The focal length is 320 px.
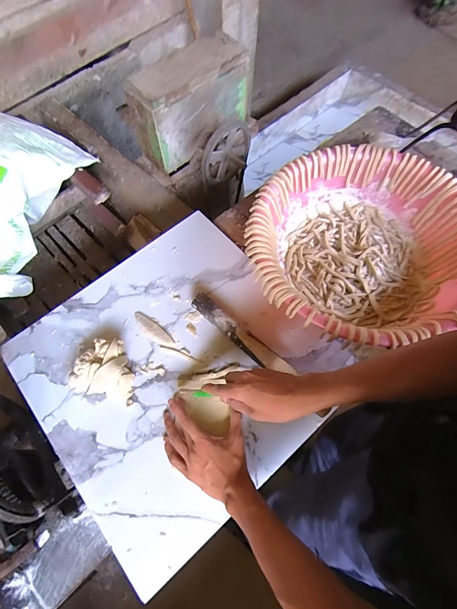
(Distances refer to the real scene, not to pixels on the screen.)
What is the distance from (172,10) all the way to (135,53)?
0.973 ft

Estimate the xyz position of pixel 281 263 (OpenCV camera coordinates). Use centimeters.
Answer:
(11.1, -8.5, 66.6)

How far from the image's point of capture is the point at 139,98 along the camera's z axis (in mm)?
835

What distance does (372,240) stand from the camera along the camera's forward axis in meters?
0.678

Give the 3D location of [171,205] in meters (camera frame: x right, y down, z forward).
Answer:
(-0.182, -0.318, 1.026)

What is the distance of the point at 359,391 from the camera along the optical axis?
39.4 centimetres

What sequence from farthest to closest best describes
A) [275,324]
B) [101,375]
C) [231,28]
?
[231,28] > [275,324] > [101,375]

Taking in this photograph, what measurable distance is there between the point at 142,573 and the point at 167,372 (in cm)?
29.4

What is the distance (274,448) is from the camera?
527mm

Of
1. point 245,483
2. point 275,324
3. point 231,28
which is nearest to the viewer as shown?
point 245,483

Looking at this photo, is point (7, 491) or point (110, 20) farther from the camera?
point (110, 20)

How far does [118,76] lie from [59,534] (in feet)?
5.613

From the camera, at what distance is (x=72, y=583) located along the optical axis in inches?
25.27

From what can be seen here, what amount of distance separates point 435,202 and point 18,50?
1522 millimetres

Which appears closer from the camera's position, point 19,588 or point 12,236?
point 19,588

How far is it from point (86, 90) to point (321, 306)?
4.791 feet

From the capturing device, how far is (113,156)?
111.5 centimetres

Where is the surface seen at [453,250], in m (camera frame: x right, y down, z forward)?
(0.425, -0.101, 0.602)

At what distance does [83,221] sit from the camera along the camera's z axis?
121.1 centimetres

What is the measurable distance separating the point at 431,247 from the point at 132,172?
3.043 ft

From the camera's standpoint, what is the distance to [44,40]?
1.228 metres

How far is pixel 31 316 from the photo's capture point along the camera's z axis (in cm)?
106.4

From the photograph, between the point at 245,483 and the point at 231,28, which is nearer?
the point at 245,483
